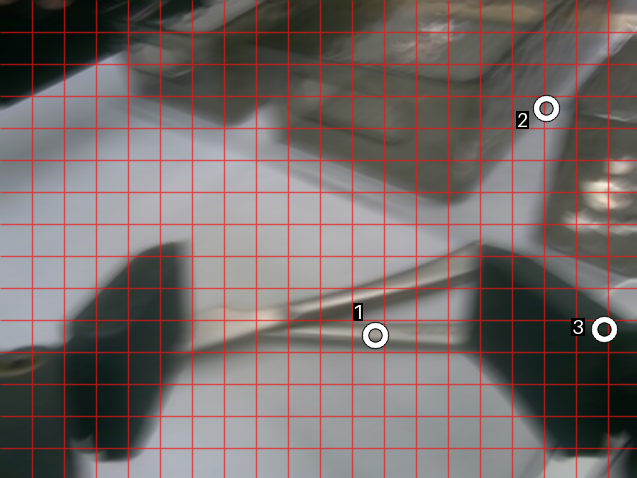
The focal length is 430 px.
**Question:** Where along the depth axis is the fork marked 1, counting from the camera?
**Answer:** 20.2cm

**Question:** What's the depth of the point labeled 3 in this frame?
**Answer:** 6.8cm

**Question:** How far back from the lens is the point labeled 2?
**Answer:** 31.4cm

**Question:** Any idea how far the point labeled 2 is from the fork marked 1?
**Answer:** 22.1cm

